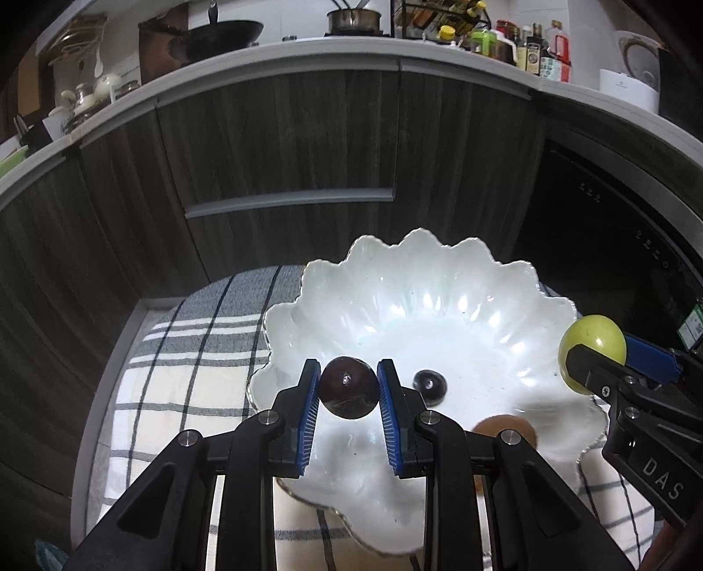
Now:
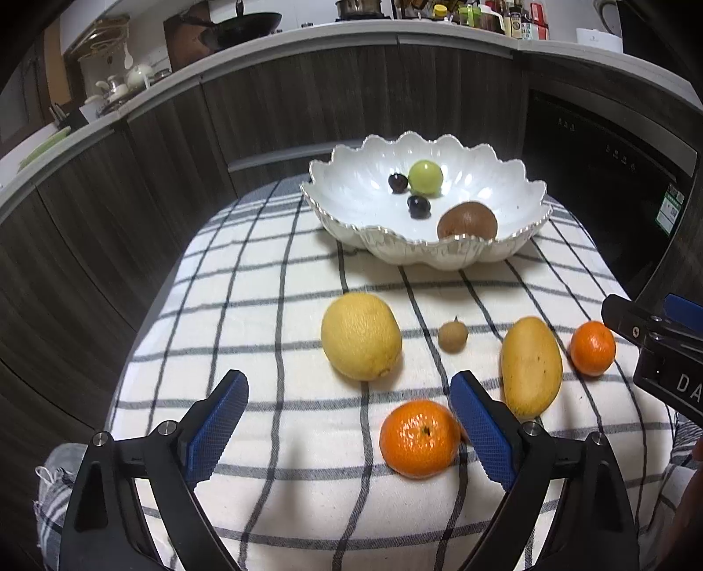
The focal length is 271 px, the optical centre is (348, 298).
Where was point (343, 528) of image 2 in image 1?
out of view
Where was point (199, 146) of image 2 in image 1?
[152, 185]
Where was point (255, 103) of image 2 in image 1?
[216, 135]
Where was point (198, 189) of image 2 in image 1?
[153, 233]
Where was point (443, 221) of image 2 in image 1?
hidden
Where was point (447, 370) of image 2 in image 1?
out of view
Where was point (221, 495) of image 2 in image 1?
out of view
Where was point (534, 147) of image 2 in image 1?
[543, 206]
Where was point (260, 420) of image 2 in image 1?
out of view
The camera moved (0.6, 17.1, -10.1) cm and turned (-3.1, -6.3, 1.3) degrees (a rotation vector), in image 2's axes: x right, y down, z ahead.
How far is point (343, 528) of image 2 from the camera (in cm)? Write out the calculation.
In image 1: out of view, so can't triangulate
Depth by eye ≈ 12.0 cm
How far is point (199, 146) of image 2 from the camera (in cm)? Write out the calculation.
In image 1: (152, 185)
Lens distortion: too large to triangulate
Depth by eye ≈ 70.3 cm
